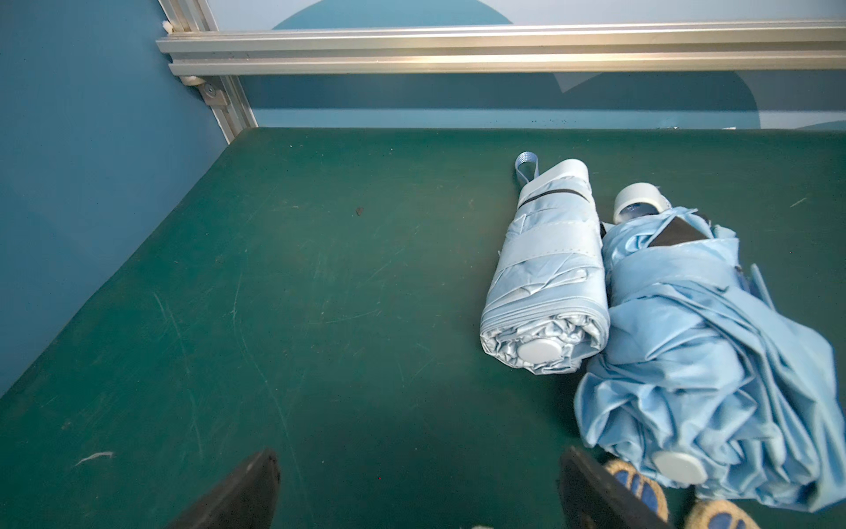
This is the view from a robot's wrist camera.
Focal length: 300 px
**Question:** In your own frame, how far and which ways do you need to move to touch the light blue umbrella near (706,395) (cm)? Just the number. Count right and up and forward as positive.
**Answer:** 10.4, 0.8, 1.6

